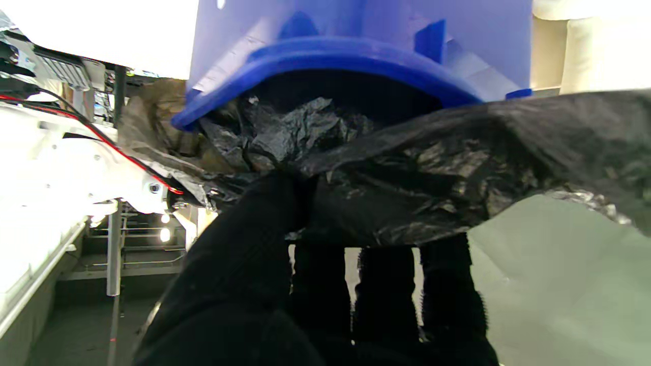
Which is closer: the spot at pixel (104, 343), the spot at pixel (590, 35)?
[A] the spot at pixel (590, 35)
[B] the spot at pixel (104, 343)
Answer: A
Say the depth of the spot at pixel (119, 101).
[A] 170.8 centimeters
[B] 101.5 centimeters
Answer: B
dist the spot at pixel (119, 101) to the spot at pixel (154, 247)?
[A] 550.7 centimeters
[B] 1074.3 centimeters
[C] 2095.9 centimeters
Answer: A
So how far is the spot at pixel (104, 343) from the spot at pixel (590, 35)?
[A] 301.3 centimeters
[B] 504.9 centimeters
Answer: B
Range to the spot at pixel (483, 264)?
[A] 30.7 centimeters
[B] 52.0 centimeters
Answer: B
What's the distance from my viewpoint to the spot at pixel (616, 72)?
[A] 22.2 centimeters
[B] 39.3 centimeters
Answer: B
